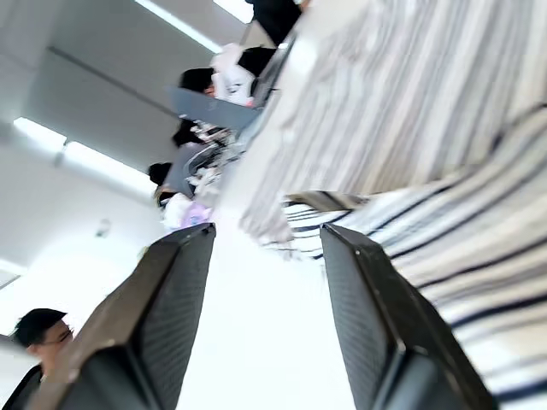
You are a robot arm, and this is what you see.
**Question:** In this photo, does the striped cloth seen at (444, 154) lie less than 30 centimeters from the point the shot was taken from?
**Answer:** yep

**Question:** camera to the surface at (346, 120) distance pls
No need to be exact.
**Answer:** about 27 centimeters

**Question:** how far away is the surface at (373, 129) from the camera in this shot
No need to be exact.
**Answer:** about 22 centimeters

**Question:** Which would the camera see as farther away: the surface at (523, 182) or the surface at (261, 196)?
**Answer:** the surface at (261, 196)

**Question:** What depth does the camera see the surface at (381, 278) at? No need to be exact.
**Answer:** about 6 centimeters

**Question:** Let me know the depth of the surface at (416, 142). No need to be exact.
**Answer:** about 17 centimeters

